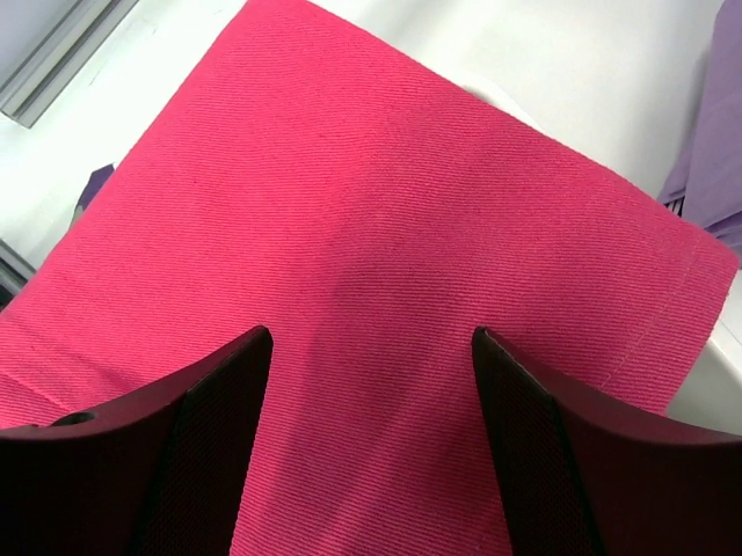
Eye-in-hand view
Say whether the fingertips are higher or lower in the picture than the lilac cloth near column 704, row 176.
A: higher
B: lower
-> B
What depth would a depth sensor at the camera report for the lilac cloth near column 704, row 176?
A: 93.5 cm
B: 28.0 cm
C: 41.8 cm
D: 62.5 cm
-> B
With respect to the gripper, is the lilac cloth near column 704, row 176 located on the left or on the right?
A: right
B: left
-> A
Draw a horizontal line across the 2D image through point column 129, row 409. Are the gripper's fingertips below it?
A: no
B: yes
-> A
